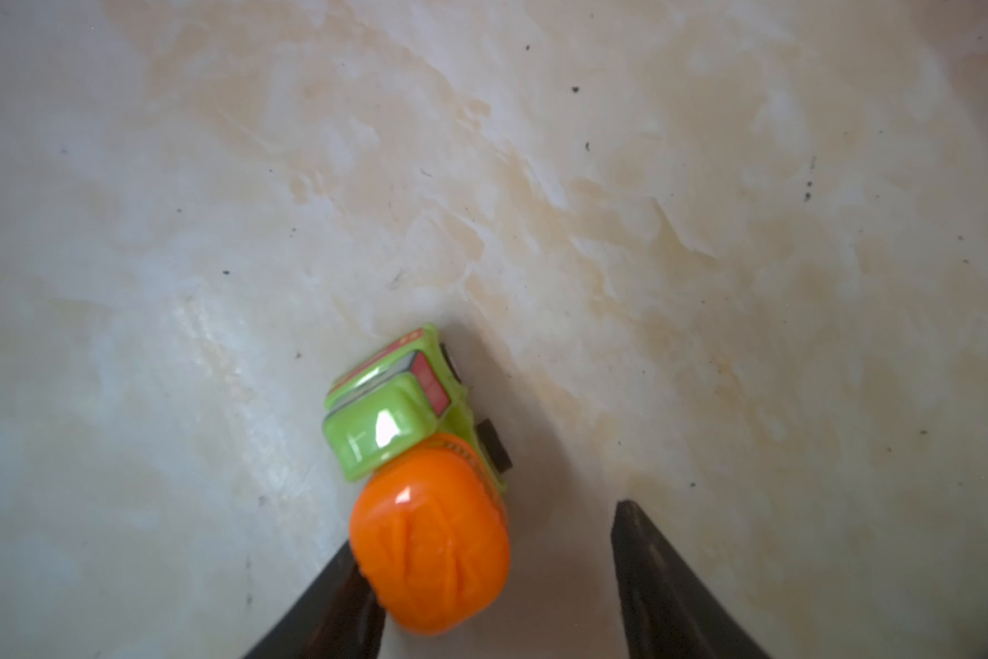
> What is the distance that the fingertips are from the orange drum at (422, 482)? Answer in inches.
The straight-line distance between the gripper tips and the orange drum at (422, 482) is 1.5 in.
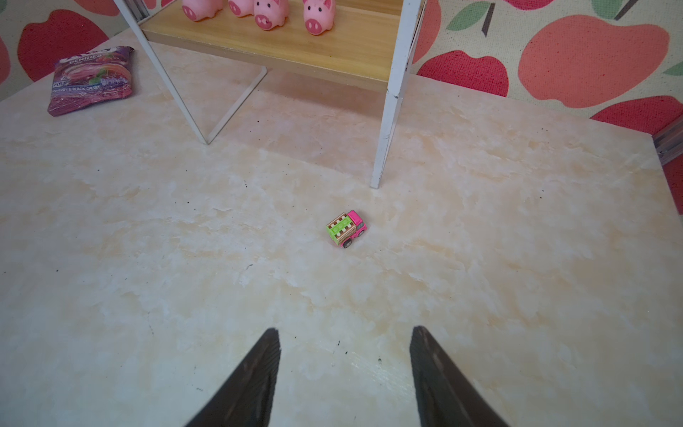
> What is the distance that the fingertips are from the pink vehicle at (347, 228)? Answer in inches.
The straight-line distance between the gripper tips and the pink vehicle at (347, 228) is 7.5 in.
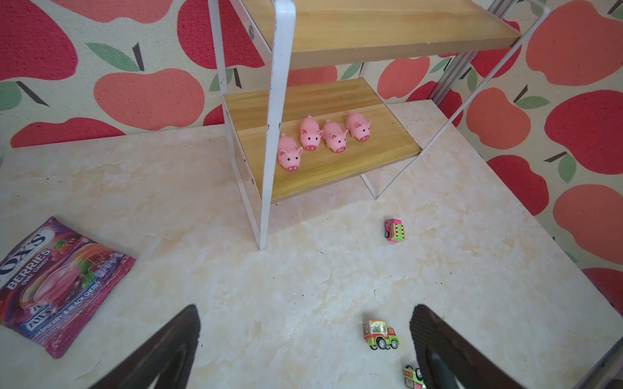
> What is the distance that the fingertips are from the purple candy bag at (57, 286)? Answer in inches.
The straight-line distance between the gripper tips and the purple candy bag at (57, 286) is 15.8 in.
